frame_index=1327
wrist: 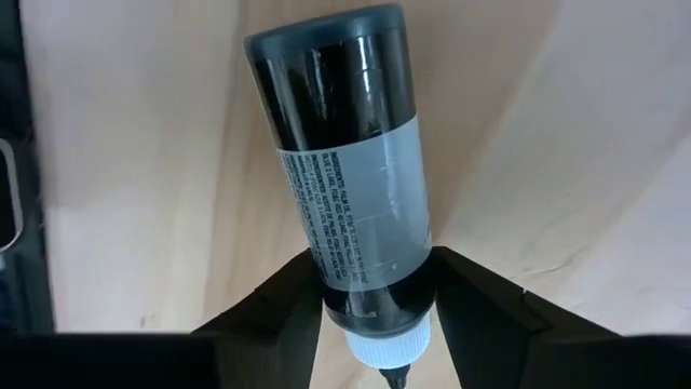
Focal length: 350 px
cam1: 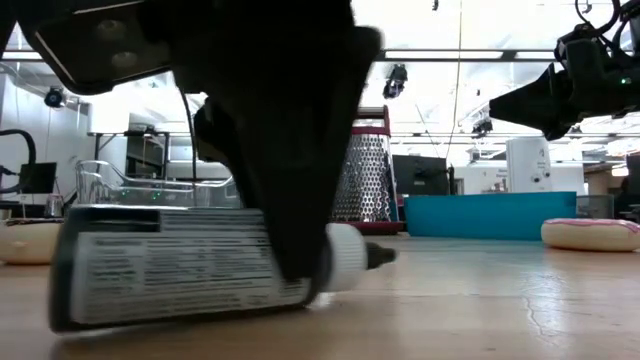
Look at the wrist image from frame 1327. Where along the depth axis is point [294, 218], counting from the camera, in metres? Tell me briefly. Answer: I'd estimate 0.120m.
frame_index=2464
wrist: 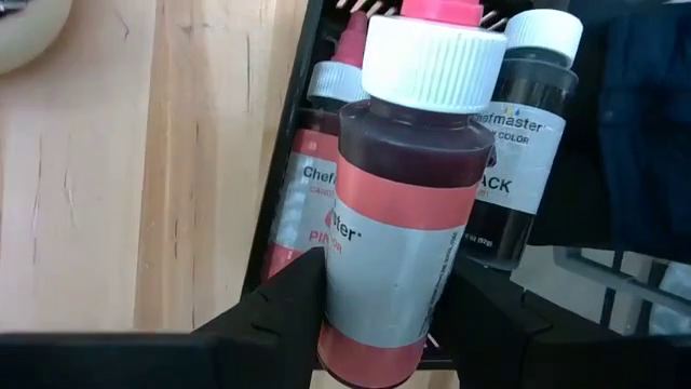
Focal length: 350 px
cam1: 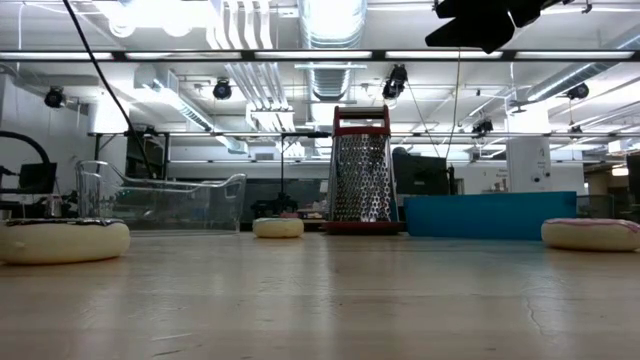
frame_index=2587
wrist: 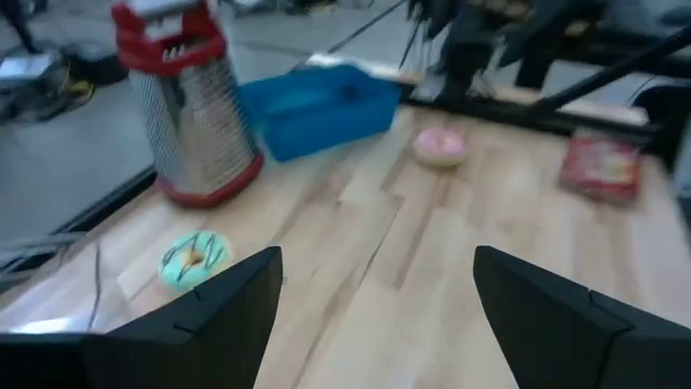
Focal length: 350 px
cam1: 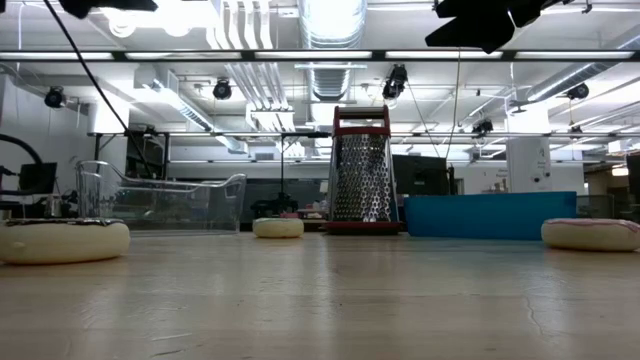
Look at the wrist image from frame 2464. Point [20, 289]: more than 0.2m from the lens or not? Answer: No.
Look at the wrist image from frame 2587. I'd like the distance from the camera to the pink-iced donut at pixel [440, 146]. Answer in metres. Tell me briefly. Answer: The depth is 0.567m.
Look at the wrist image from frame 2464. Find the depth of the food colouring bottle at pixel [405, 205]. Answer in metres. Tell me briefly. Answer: Around 0.070m.
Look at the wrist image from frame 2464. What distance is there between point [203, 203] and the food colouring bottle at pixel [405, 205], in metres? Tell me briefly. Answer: roughly 0.108m
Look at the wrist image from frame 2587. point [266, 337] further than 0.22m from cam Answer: No.
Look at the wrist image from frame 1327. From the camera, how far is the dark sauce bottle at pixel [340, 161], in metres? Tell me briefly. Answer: The depth is 0.072m.
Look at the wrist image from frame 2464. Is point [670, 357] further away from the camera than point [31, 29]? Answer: No.
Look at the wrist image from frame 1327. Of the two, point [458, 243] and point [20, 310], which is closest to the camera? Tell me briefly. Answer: Point [458, 243].
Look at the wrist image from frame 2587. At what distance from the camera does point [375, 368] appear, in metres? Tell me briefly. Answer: It's 0.329m away.
